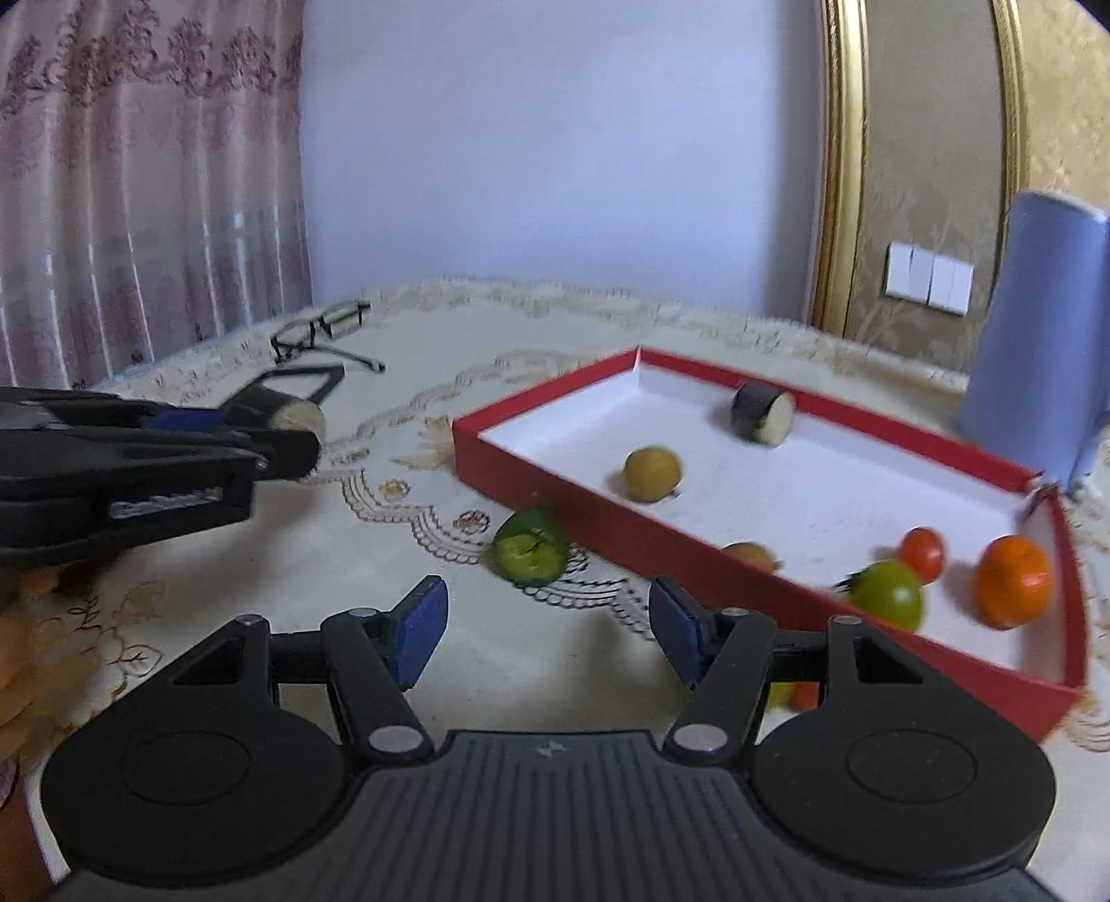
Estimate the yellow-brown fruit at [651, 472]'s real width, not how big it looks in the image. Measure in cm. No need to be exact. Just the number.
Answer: 3
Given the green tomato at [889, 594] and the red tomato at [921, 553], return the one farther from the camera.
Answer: red tomato
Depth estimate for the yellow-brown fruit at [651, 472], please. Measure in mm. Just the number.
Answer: 247
